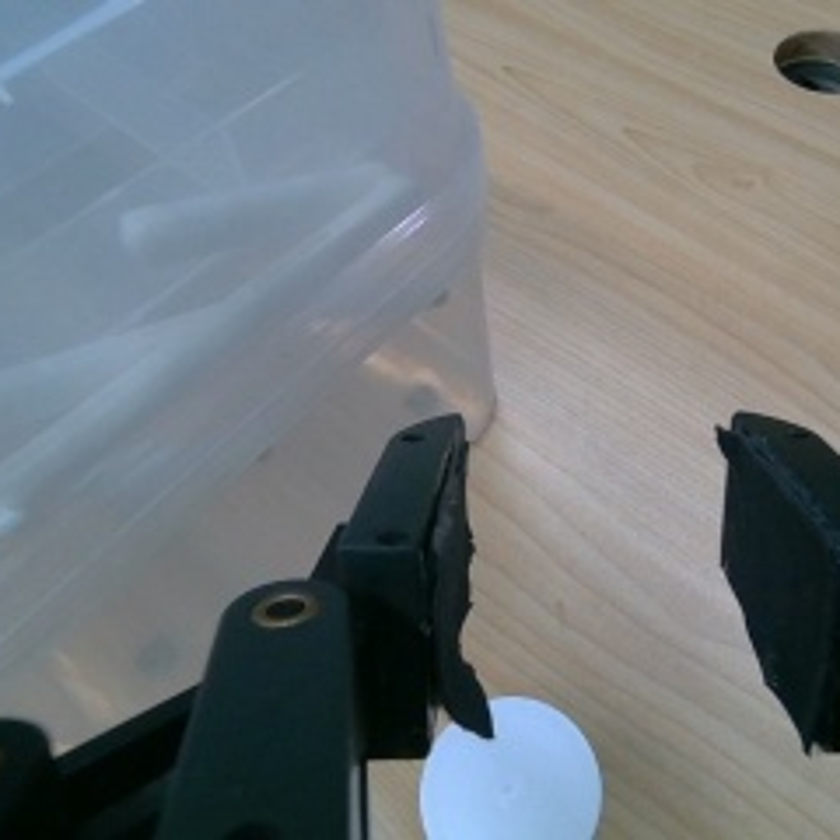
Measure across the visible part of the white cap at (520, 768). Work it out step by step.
Actual size ≈ 3.8 cm
Endpoints: (425, 768), (596, 768)
Size in pixels = 596 − 425 = 171 px
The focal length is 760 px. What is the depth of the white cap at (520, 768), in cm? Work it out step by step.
Distance = focal length × actual size ÷ size in pixels = 760 × 3.8 ÷ 171 = 16.9 cm
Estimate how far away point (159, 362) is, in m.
0.145
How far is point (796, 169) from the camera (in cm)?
33.4
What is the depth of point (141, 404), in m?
0.144
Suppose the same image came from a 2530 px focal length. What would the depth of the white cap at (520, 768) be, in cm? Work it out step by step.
Distance = focal length × actual size ÷ size in pixels = 2530 × 3.8 ÷ 171 = 56.2 cm
